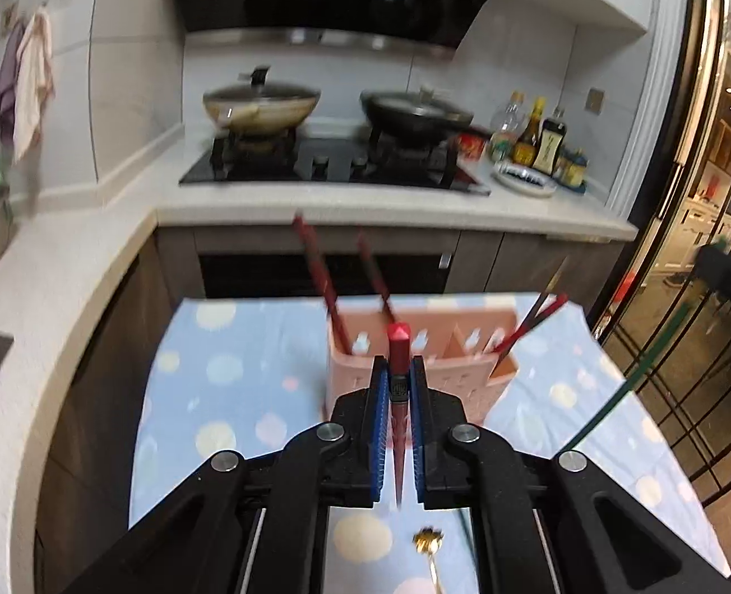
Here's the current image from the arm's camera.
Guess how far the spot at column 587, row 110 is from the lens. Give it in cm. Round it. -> Somewhere near 95 cm.
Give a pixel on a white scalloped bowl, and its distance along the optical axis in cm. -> I can't tell, because I don't see any white scalloped bowl.
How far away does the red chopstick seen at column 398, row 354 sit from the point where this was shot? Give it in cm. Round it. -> Roughly 11 cm.
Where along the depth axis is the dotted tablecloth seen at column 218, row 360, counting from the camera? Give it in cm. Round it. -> Looks like 40 cm.
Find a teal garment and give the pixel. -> The camera can't see the teal garment from here.
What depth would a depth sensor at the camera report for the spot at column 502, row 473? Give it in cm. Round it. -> 6 cm.
